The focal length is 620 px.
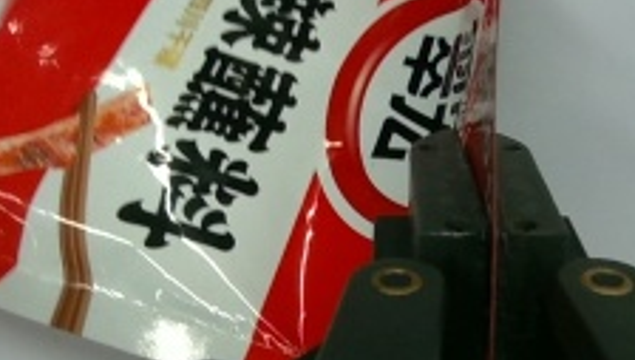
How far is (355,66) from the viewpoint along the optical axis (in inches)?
6.63

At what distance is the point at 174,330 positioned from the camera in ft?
0.481

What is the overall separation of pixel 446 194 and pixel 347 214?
6.7 cm

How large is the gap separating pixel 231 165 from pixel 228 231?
0.66 inches

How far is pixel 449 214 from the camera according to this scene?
0.273ft

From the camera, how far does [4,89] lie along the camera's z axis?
164 millimetres

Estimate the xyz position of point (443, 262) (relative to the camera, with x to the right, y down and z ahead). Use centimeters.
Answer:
(1.6, 1.1, 7.9)

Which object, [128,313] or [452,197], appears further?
[128,313]

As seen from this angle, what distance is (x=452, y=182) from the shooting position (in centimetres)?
9.2

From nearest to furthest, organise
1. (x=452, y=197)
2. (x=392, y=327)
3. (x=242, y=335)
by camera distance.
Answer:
1. (x=392, y=327)
2. (x=452, y=197)
3. (x=242, y=335)

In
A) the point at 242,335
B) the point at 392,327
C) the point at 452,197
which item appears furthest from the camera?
the point at 242,335

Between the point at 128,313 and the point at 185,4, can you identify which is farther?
the point at 185,4

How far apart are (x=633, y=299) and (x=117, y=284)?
0.117 meters

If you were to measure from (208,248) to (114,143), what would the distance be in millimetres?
35

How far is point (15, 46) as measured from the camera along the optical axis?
6.62 inches

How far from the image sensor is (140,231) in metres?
0.154

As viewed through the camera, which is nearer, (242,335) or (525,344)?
(525,344)

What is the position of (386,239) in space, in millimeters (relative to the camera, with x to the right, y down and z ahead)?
(10, 9, 90)

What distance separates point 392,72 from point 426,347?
4.56 inches

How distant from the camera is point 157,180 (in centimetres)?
15.7

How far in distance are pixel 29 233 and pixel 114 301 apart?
0.026 metres

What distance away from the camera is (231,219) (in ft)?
0.508

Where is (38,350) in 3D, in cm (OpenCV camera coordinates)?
(-6.2, 3.8, 15.1)
